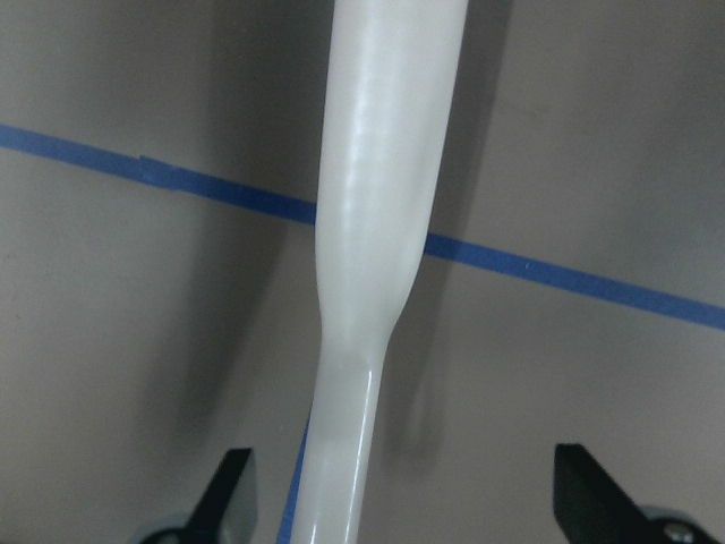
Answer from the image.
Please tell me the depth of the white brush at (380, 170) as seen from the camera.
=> The camera is 16.0 cm from the white brush at (380, 170).
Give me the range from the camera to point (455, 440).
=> Close to 25.9 cm.
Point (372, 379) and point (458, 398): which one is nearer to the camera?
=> Point (372, 379), I think.
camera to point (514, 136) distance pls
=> I'd say 21.2 cm.
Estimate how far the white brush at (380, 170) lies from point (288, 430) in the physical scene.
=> I'd say 15.7 cm.
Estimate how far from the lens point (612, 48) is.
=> I'd say 20.0 cm.
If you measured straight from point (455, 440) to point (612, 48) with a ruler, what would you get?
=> Best guess: 18.6 cm.
